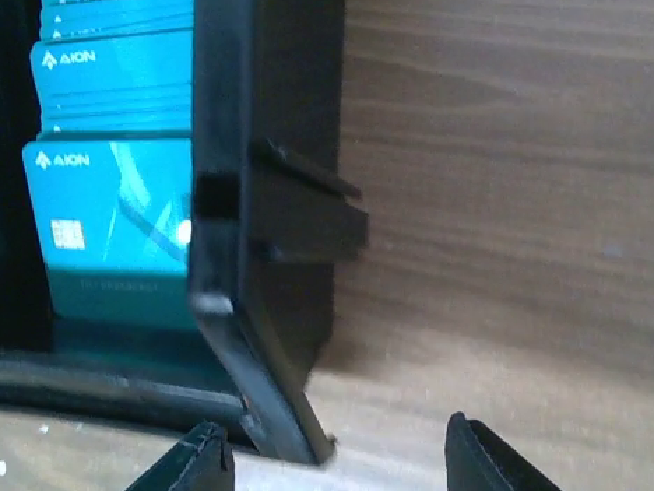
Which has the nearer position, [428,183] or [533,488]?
[533,488]

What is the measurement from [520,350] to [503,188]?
42mm

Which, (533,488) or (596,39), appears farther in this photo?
(596,39)

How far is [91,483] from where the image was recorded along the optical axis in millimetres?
180

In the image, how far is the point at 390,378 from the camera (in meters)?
0.149

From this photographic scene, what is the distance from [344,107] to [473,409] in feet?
0.295

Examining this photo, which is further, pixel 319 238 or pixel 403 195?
pixel 403 195

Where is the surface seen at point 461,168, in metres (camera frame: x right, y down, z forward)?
(0.036, -0.020, 0.145)

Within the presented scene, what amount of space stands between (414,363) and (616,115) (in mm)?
81

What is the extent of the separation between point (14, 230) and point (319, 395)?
10.4 centimetres

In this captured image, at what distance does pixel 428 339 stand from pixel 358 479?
0.044 meters

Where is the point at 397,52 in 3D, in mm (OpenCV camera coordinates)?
(20, -53, 152)

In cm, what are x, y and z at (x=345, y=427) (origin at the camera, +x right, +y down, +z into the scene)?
(0.5, 5.1, 15.2)

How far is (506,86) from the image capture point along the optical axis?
5.62 inches

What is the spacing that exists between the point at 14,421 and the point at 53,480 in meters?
0.025

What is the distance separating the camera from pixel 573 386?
13.4cm

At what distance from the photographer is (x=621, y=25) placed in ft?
0.442

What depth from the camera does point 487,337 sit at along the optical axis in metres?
0.141

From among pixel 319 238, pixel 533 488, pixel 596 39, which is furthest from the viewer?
pixel 596 39

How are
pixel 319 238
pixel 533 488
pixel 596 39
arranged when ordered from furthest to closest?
pixel 596 39 > pixel 319 238 > pixel 533 488

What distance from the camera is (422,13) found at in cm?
15.1

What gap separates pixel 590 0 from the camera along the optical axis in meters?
0.137

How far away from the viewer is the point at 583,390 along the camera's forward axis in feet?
0.438
